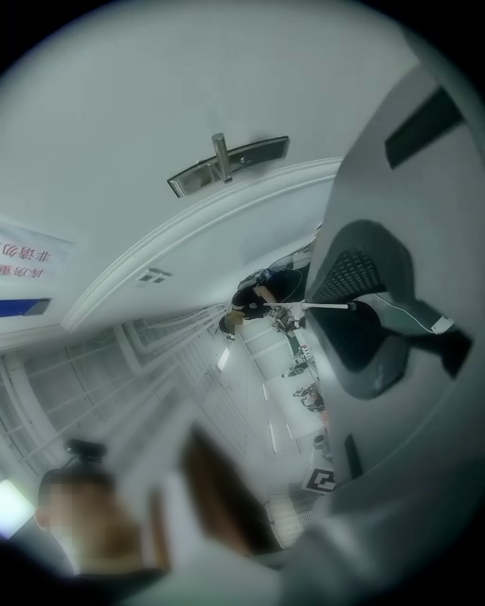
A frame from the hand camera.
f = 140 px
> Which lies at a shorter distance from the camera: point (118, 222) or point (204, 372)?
Point (118, 222).
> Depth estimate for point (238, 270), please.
1.727 m.
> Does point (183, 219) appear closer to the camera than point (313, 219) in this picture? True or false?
True.
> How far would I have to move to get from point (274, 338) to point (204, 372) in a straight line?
2.704 m.
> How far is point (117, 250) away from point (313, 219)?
1.397 m.
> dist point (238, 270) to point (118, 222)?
1.479 m.
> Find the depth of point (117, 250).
0.382 m.
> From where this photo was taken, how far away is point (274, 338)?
4.611 m.
